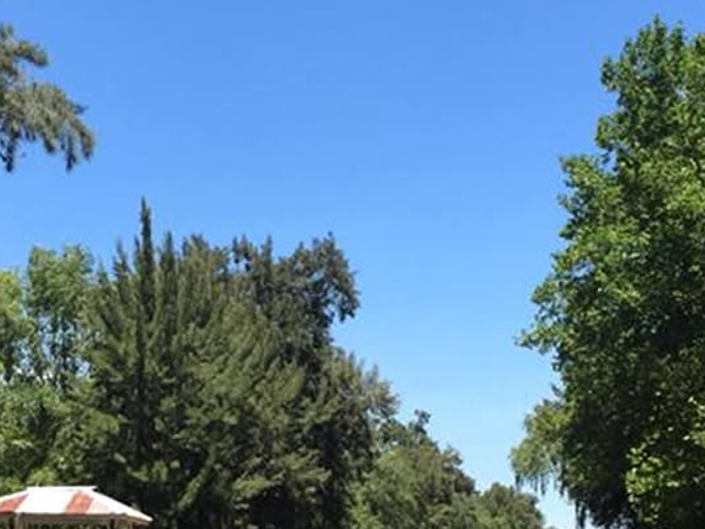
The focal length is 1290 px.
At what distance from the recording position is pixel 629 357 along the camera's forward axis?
122ft

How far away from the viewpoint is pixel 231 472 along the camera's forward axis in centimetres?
5141

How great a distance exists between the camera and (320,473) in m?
57.1

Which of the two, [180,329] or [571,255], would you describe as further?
[180,329]

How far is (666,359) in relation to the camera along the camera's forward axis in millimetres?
36332

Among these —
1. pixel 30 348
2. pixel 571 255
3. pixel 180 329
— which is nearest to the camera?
pixel 571 255

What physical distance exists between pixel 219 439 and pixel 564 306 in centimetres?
1690

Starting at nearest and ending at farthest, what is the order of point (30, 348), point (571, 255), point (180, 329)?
point (571, 255)
point (180, 329)
point (30, 348)

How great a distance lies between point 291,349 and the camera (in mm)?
67316

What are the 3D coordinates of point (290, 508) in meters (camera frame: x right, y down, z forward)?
(-2.74, 10.79, 56.67)

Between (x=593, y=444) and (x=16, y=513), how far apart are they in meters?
19.6

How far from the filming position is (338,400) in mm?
64213

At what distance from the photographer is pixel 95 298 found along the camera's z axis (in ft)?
170

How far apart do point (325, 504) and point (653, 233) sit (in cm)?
3016

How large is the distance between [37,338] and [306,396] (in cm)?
1438

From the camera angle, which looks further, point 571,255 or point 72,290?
point 72,290

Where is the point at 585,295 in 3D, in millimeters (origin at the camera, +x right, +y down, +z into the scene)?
(6842, 935, 38204)

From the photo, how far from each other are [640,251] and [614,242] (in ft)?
2.80

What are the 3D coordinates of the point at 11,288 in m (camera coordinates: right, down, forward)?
(-17.08, 1.18, 64.30)

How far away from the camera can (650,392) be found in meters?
37.2

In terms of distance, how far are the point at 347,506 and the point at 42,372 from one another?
687 inches

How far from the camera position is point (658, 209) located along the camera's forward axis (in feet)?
117

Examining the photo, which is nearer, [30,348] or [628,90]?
[628,90]
